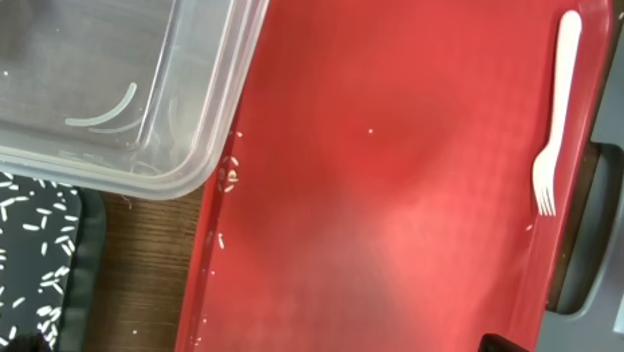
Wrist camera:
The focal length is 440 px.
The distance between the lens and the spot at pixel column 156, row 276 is 0.231 metres.
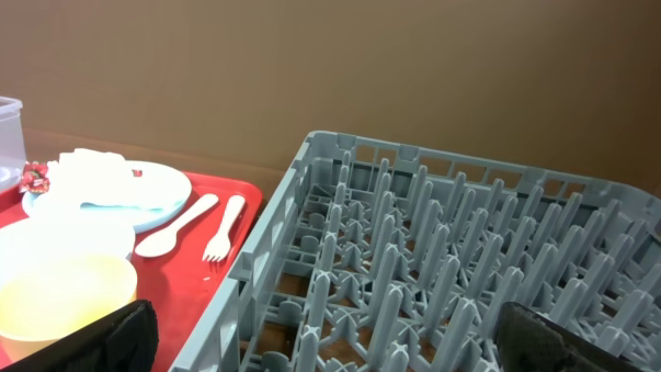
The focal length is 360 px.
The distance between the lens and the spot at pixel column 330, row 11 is 0.525 metres.
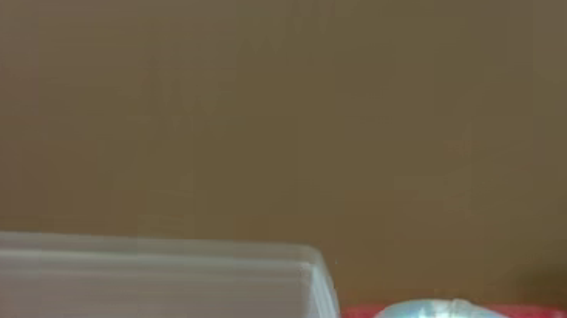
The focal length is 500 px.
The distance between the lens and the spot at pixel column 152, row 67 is 0.586 metres.
